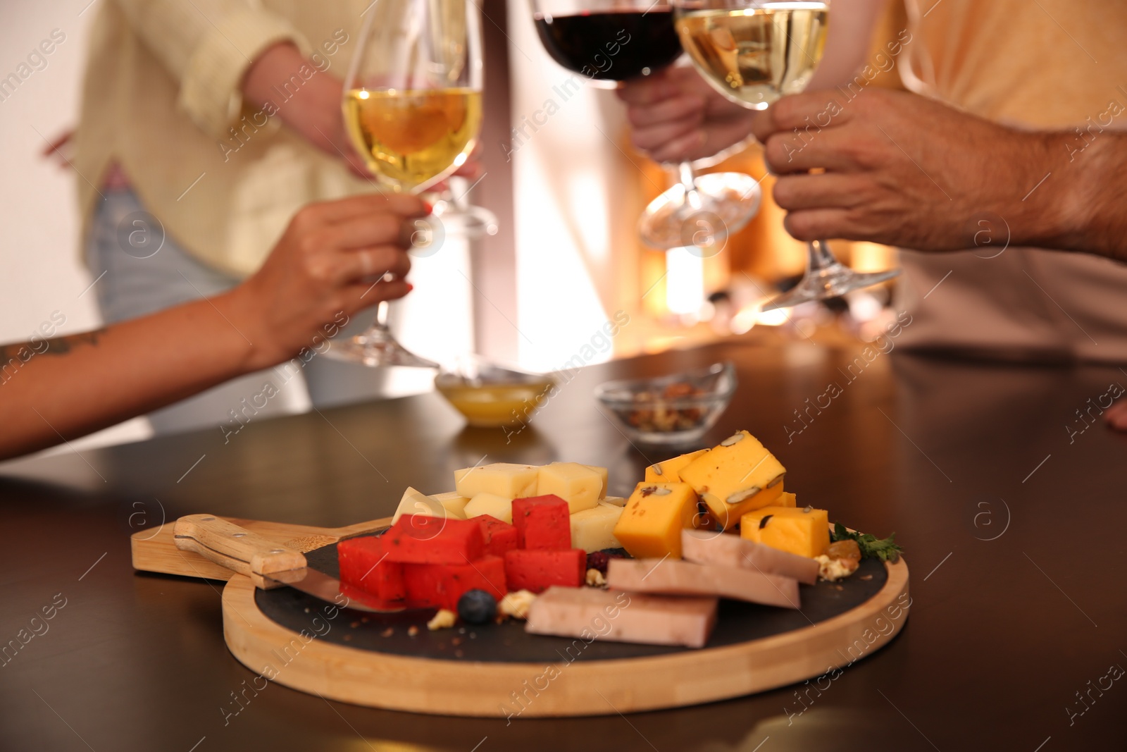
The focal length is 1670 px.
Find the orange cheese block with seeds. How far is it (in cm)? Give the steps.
Pixel: (656, 519)
Edge pixels: (627, 549), (689, 485)
Size in pixels = √((689 − 627)² + (549 − 485)²) = 89 px
Real size ≈ 3.8 cm
Distance = focal length × real size / size in pixels = 1670 × 3.8 / 89 = 71.3 cm
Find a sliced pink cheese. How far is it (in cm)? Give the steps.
Pixel: (701, 582)
Edge pixels: (606, 571), (796, 591)
Size in pixels = √((796 − 606)² + (591 − 571)²) = 191 px
Real size ≈ 7.4 cm
Distance = focal length × real size / size in pixels = 1670 × 7.4 / 191 = 64.7 cm
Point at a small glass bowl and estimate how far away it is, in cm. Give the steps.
Pixel: (670, 404)
Edge pixels: (608, 411), (735, 392)
Size in pixels = √((735 − 608)² + (411 − 392)²) = 128 px
Real size ≈ 7.8 cm
Distance = focal length × real size / size in pixels = 1670 × 7.8 / 128 = 101.8 cm
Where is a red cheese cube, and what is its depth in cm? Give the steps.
Pixel: (453, 581)
Edge pixels: (407, 588), (504, 575)
Size in pixels = √((504 − 407)² + (588 − 575)²) = 98 px
Real size ≈ 4.0 cm
Distance = focal length × real size / size in pixels = 1670 × 4.0 / 98 = 68.2 cm
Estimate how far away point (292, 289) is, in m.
1.075
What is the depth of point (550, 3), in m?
0.985
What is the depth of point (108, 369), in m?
1.044
